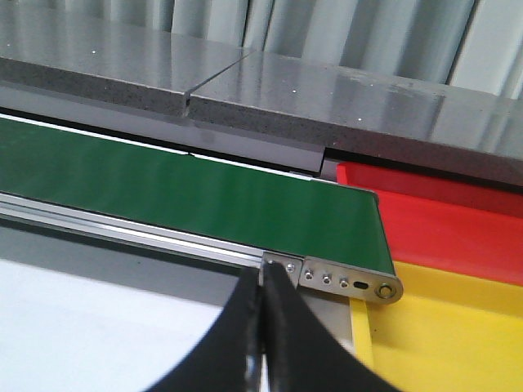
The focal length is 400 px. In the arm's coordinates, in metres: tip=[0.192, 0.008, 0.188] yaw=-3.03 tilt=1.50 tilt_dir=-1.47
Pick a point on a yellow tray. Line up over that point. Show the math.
Yellow tray: at (445, 335)
Where the gripper would land: below the picture
Offset right in the picture ≈ 0.189 m
Offset up in the picture ≈ 0.185 m
Picture right, in the arm's axes = (cos(yaw), sin(yaw)) = (cos(-3.03), sin(-3.03)) = (-0.994, -0.111)
Picture up, in the arm's axes = (-sin(yaw), cos(yaw)) = (0.111, -0.994)
Move = offset right × picture right + offset up × picture up = 0.189 × (-0.994, -0.111) + 0.185 × (0.111, -0.994) = (-0.167, -0.205) m
Goal = tip + move = (0.192, 0.008) + (-0.167, -0.205) = (0.025, -0.197) m
Distance to move = √((-0.167)² + (-0.205)²) = 0.264 m
Lined up to begin with (within 0.02 m)? 0.264 ≥ 0.02, so no
